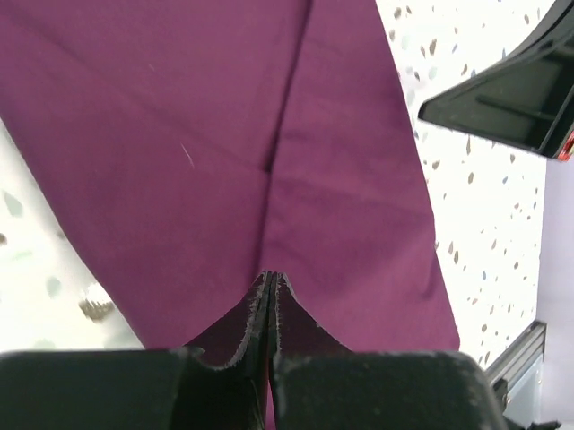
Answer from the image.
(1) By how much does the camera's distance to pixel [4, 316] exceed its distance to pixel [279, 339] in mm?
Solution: 115 millimetres.
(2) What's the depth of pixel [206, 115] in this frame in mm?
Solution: 242 millimetres.
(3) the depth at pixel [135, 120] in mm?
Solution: 212 millimetres.
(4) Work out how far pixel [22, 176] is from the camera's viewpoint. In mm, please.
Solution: 190 millimetres.
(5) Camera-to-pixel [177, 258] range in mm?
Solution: 219 millimetres.
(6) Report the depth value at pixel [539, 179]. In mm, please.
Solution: 636 millimetres.
